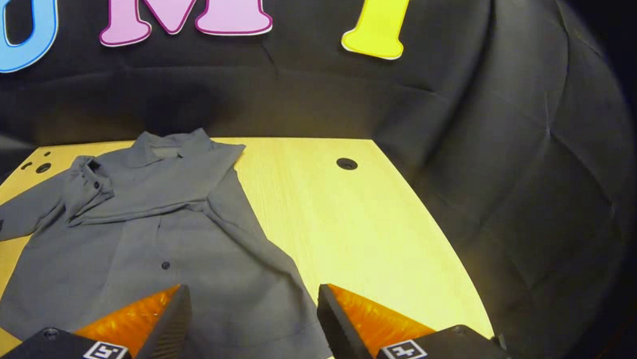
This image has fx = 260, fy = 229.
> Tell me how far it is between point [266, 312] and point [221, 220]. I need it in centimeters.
19.3 cm
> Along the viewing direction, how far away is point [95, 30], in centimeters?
28.2 cm
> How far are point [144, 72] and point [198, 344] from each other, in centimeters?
58.7 cm
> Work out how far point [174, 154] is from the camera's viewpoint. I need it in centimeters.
56.0 cm
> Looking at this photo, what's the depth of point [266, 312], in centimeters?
29.3 cm
